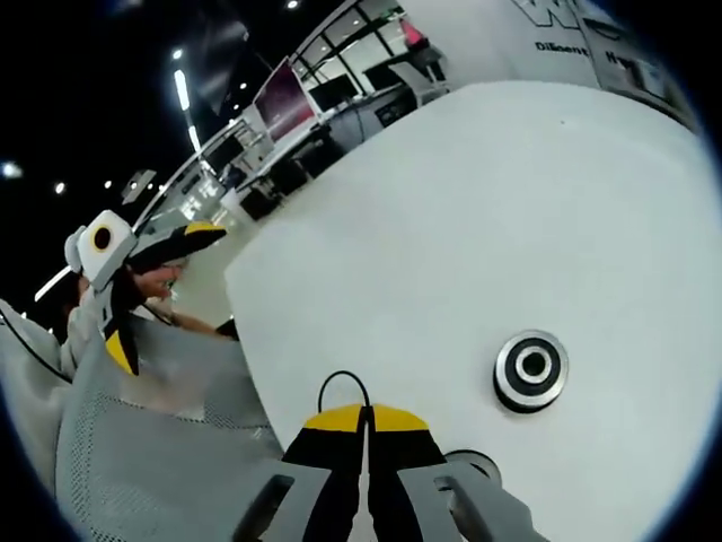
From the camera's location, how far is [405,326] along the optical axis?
0.556 ft

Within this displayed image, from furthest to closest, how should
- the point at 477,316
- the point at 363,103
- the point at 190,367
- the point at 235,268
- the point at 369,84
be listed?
the point at 369,84 → the point at 363,103 → the point at 235,268 → the point at 190,367 → the point at 477,316

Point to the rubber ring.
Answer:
(342, 377)

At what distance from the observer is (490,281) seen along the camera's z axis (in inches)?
6.10

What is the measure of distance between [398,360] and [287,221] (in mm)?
375

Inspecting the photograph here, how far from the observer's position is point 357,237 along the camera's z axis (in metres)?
0.273

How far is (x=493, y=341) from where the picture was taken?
0.129m

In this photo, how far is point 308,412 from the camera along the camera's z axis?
0.528 feet

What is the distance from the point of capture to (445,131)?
37.2cm

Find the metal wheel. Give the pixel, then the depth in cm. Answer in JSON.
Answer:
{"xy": [531, 370], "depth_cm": 9.2}

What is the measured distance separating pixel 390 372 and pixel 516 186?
21.9 centimetres

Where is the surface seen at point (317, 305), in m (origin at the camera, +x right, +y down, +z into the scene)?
(-0.046, 0.018, 0.232)

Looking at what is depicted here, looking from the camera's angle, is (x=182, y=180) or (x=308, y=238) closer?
(x=308, y=238)

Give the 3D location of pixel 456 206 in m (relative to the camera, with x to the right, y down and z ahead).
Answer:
(0.094, -0.083, 0.222)

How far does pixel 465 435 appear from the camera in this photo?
104mm

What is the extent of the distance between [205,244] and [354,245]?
0.162 meters

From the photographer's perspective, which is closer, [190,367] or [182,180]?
[190,367]

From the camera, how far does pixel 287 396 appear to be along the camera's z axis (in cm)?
18.0

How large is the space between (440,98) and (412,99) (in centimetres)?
141.8
